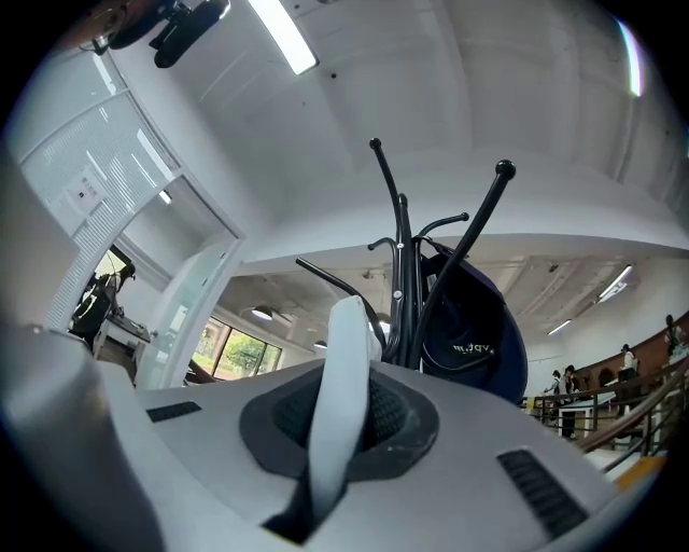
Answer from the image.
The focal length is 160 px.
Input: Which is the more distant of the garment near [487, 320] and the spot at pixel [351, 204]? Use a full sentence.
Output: Between the garment near [487, 320] and the spot at pixel [351, 204], the more distant from the lens is the spot at pixel [351, 204].
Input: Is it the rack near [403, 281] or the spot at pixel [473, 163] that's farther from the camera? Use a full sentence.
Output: In terms of distance to the camera, between the rack near [403, 281] and the spot at pixel [473, 163] the larger belongs to the spot at pixel [473, 163].
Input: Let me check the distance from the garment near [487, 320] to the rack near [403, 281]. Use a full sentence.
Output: The vector from the garment near [487, 320] to the rack near [403, 281] has a length of 14 cm.
